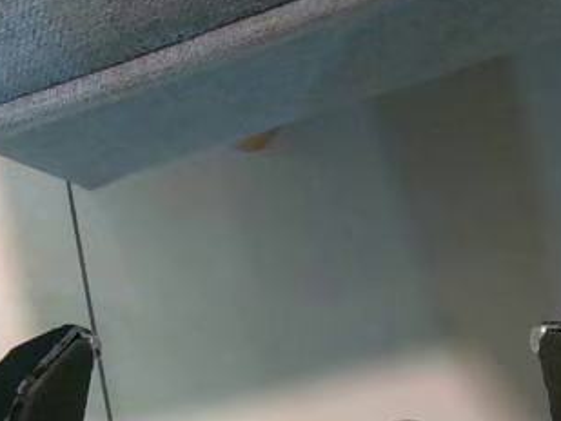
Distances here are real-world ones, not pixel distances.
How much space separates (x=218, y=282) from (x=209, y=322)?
0.090 feet

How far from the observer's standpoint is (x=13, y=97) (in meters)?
0.169

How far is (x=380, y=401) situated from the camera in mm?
459

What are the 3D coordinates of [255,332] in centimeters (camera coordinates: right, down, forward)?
(-1.6, 8.1, 48.7)

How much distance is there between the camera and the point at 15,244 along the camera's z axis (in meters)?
0.541

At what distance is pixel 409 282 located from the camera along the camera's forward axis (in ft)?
1.533

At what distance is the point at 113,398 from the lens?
1.665ft

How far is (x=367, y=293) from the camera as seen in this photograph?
0.473m

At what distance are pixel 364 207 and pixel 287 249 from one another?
2.22 inches

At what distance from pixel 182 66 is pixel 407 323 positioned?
32.7cm

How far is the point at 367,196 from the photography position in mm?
481

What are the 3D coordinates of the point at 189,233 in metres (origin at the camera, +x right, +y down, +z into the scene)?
(-0.061, 0.016, 0.507)

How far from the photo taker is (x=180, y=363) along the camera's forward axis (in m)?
0.497

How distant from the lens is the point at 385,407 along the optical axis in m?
0.457

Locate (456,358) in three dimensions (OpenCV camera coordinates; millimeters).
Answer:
(108, 91, 452)
